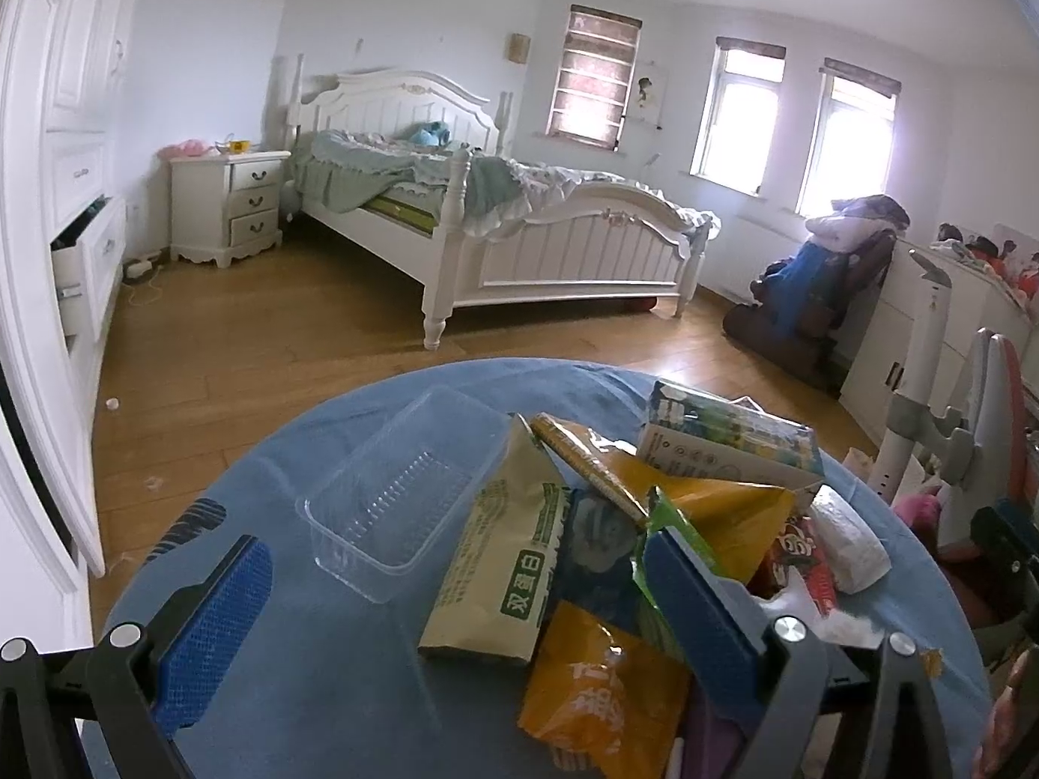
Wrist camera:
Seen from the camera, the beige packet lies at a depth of 18 centimeters.
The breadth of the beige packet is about 4 centimeters.
